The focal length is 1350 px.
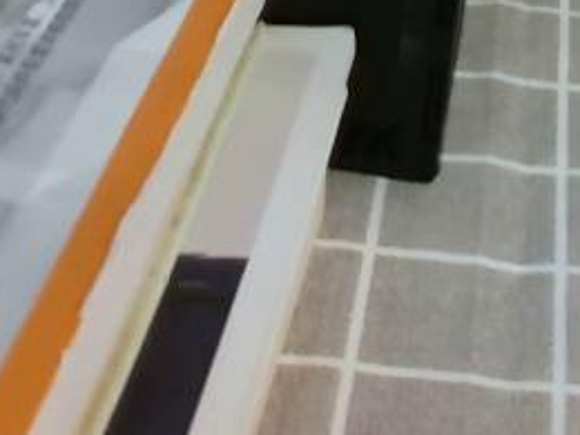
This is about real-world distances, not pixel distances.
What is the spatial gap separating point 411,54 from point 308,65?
27 mm

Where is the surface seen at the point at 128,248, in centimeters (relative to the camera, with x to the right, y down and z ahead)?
(-2.6, 0.5, 22.9)

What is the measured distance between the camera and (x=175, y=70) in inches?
10.25

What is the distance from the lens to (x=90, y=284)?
219mm

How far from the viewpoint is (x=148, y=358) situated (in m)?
0.256

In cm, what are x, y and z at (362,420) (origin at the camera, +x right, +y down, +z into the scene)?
(1.6, 4.5, 30.3)

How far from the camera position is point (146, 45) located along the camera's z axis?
0.265 meters

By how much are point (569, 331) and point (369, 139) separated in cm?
7.4

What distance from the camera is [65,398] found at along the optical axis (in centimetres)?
20.9

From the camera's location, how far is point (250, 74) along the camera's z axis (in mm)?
319

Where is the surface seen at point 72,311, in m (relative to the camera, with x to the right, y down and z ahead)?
(-0.033, 0.014, 0.214)

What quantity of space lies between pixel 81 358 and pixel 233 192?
0.083m

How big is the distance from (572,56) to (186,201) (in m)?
0.171

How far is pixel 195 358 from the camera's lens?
0.257 meters

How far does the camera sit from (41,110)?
249mm

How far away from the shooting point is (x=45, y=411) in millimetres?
203

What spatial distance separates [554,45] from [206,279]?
0.599 ft
